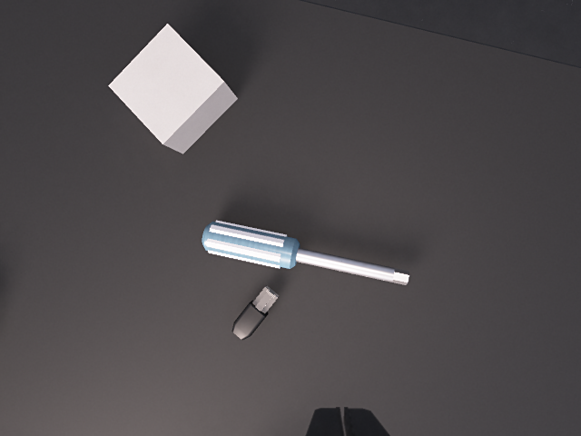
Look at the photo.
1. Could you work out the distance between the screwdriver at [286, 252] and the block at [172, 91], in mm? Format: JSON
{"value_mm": 131}
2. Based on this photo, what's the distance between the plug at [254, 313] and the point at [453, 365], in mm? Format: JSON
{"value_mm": 139}
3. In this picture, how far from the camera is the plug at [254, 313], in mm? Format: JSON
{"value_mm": 268}
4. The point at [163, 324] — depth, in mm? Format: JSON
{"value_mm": 290}
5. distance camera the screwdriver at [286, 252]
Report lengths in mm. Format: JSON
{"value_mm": 257}
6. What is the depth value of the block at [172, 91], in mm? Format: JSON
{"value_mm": 258}
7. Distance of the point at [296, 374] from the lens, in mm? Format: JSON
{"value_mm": 276}
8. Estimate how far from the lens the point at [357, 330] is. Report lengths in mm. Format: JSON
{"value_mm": 271}
